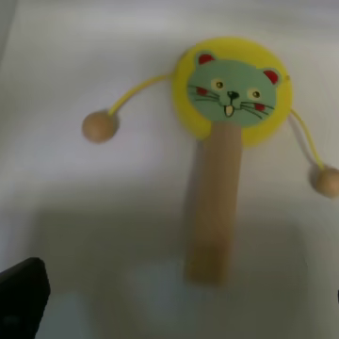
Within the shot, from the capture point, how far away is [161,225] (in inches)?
5.48

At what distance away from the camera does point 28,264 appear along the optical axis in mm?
93

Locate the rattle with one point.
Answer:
(218, 161)

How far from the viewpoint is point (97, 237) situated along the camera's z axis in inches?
5.42

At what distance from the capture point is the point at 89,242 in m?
0.14

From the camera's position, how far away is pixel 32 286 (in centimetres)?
9.1

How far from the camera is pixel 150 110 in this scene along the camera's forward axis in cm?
15.3

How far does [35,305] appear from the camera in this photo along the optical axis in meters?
0.09

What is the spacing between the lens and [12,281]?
0.08 metres
